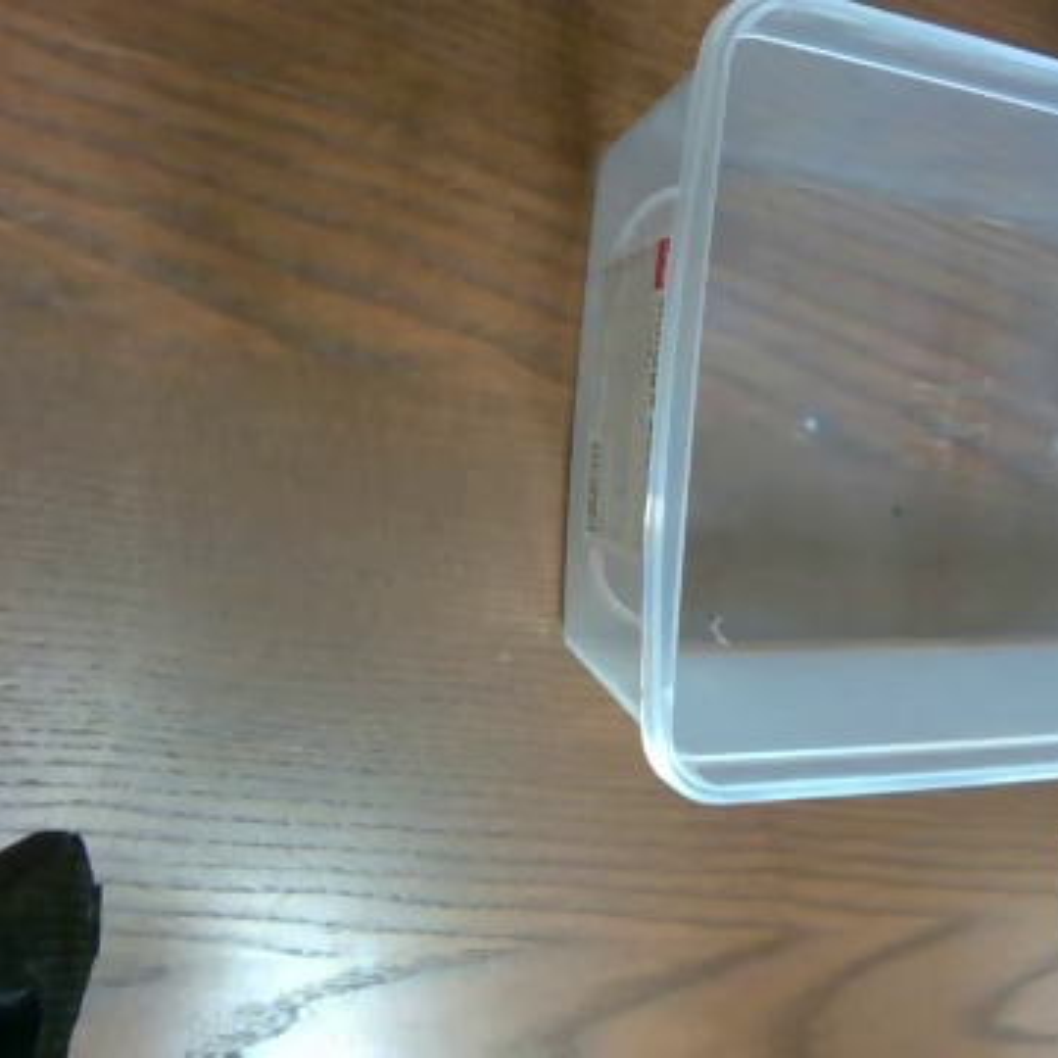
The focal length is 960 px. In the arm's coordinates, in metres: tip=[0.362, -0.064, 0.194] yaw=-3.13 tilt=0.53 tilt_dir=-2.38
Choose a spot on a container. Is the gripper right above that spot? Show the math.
Container: pixel (1050, 386)
Going straight down, the gripper lands at: (342, 576)
Gap right in the picture ≈ 0.271 m
Gap up in the picture ≈ 0.062 m
Picture right, in the arm's axes = (cos(yaw), sin(yaw)) = (cos(-3.13), sin(-3.13)) = (-1.000, -0.012)
Picture up, in the arm's axes = (-sin(yaw), cos(yaw)) = (0.012, -1.000)
Move = gap right × picture right + gap up × picture up = 0.271 × (-1.000, -0.012) + 0.062 × (0.012, -1.000) = (-0.270, -0.065) m
New position = tip + move = (0.362, -0.064) + (-0.270, -0.065) = (0.092, -0.129) m
Length of the move = √((-0.270)² + (-0.065)²) = 0.278 m
Lined up (within 0.02 m)? 0.278 ≥ 0.02, so no
